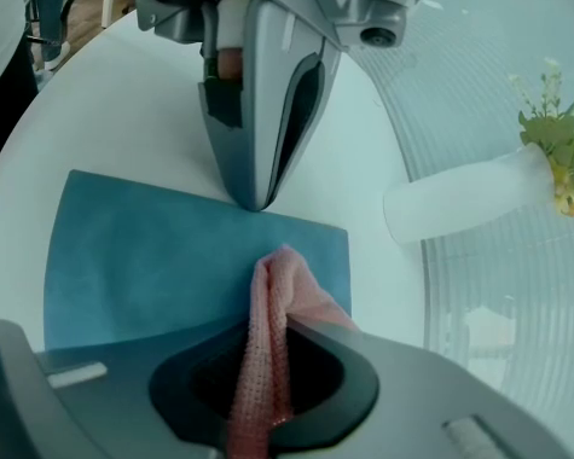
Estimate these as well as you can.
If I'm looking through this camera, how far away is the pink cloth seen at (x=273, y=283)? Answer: The camera's distance to the pink cloth seen at (x=273, y=283) comes out to 113 millimetres.
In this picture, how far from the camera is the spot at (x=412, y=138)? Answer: The spot at (x=412, y=138) sits 476 millimetres from the camera.
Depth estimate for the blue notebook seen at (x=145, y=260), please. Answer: In camera coordinates, the blue notebook seen at (x=145, y=260) has a depth of 78 millimetres.
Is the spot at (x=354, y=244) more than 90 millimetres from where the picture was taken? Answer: yes
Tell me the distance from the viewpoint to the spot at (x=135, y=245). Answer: In this image, the depth of the spot at (x=135, y=245) is roughly 76 millimetres.
